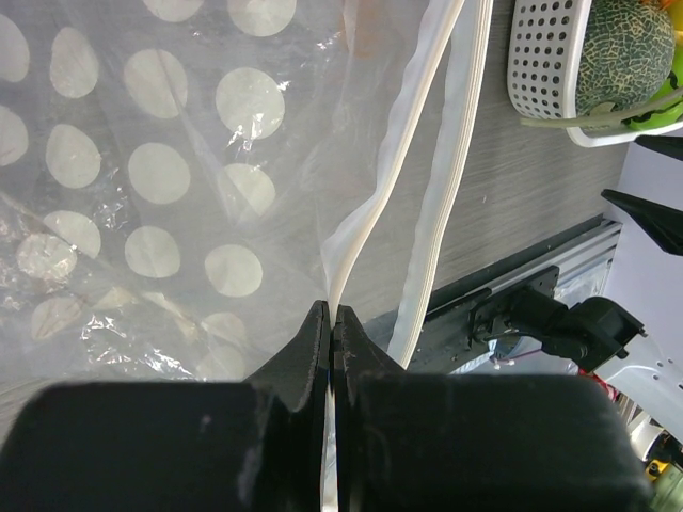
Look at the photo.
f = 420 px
Q1. does the point at column 92, row 164 sit further than 0.54 m away from the lens
A1. no

Q2. how far the point at column 92, row 164 from the point at column 158, row 28
No need to be exact.
A2. 0.09 m

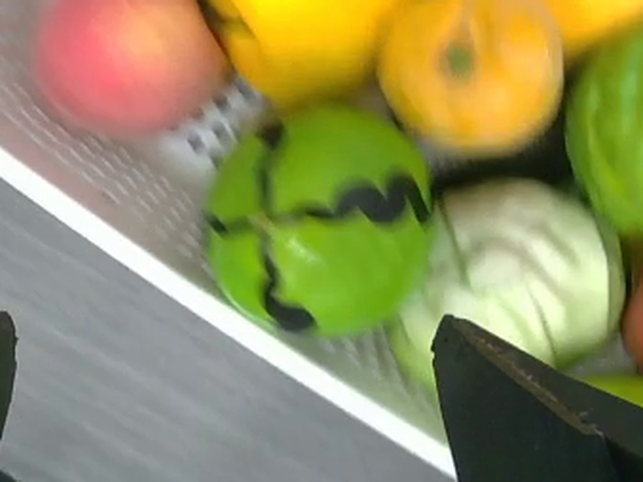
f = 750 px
Q3. does the point at column 365, row 477 sit further than 0.17 m away from the lens
A3. yes

Q4. how far the point at column 258, row 321 from the point at column 251, row 118
No need to be exact.
A4. 0.11 m

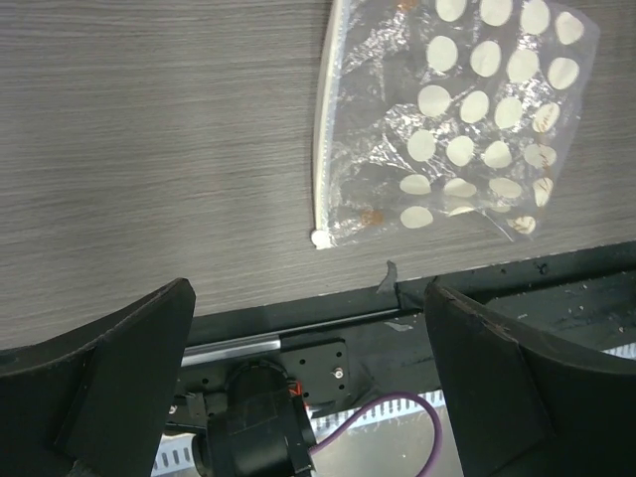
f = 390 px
Q5. does the point at column 328, row 447 sit further than 0.6 m away from the lens
A5. no

Q6. how far the point at column 244, row 365 from the point at column 78, row 347
No need to be exact.
A6. 0.33 m

